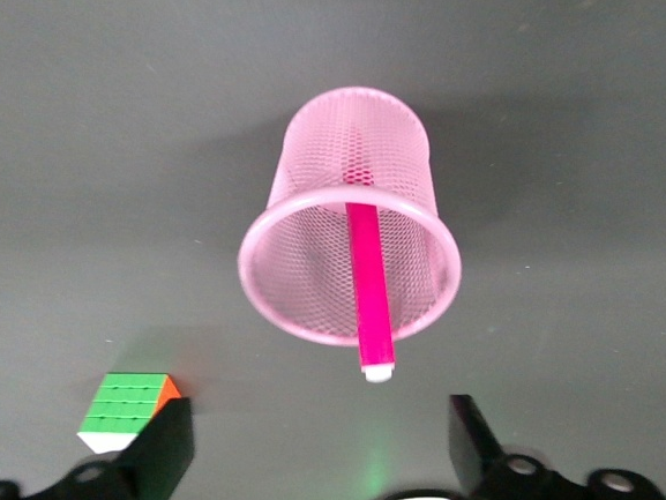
What's the camera's distance to the pink marker in cm? Answer in JSON.
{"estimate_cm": 19.5}
